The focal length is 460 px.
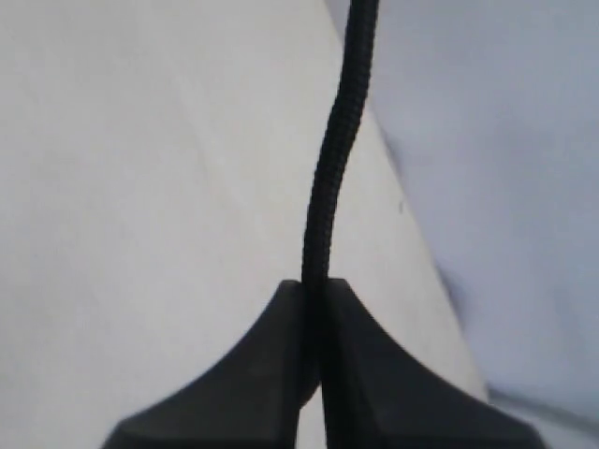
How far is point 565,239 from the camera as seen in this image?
35.3 centimetres

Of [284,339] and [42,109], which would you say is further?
[42,109]

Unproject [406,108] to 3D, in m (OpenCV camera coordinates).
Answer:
(0.089, -0.081, 0.382)

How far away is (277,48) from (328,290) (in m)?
0.269

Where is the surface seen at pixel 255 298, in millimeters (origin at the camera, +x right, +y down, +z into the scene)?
(-30, 65, 321)

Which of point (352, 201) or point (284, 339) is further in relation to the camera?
point (352, 201)

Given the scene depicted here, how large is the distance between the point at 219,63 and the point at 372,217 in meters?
0.186

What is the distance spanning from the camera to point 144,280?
10.63 inches

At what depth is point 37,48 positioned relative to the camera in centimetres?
23.6

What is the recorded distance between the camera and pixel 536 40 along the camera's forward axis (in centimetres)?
28.7

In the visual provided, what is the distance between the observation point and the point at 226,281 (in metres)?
0.307

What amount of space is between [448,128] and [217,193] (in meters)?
0.190

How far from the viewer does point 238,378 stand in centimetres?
7.1

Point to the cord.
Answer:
[330,158]

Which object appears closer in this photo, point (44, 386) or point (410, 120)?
point (44, 386)

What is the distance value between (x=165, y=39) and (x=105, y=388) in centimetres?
20.4

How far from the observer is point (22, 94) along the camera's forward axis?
23.1 centimetres

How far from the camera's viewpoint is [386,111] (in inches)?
15.64
